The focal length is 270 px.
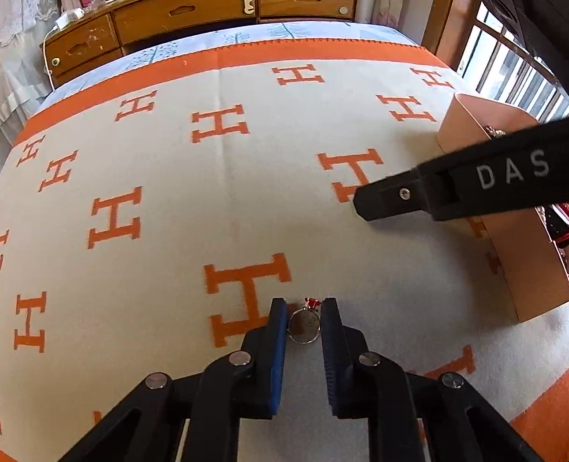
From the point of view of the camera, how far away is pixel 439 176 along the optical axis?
0.220 feet

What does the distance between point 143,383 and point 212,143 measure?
17.2cm

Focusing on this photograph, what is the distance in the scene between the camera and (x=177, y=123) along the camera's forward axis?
0.212 m

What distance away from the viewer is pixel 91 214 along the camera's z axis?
165 mm

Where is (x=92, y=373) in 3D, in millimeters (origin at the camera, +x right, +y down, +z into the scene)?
(-112, 80, 111)

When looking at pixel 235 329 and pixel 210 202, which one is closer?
pixel 235 329

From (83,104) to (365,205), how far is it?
14.43 inches

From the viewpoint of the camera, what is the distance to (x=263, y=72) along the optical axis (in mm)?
254

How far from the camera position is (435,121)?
215 millimetres

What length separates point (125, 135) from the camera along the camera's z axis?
20.9 cm

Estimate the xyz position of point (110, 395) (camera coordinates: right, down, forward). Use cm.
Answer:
(-9.7, 8.8, 10.6)

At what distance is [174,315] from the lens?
5.14 inches

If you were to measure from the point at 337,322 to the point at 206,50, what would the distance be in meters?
0.364

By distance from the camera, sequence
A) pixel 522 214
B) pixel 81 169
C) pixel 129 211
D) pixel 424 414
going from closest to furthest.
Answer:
pixel 424 414 < pixel 522 214 < pixel 129 211 < pixel 81 169

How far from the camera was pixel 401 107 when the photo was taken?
223mm

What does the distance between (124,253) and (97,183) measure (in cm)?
8.0

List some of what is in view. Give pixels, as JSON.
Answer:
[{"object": "red-stone ring", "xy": [304, 326]}]

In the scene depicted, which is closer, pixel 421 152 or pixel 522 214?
pixel 522 214
